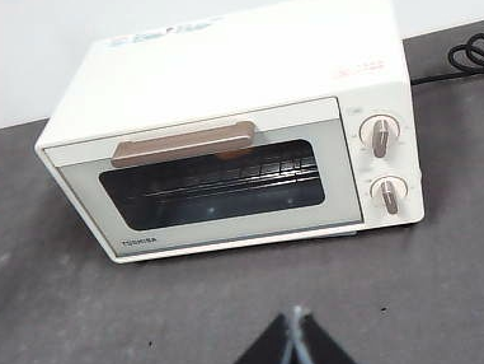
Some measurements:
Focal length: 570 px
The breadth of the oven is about 0.36m.
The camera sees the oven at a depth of 0.52m.
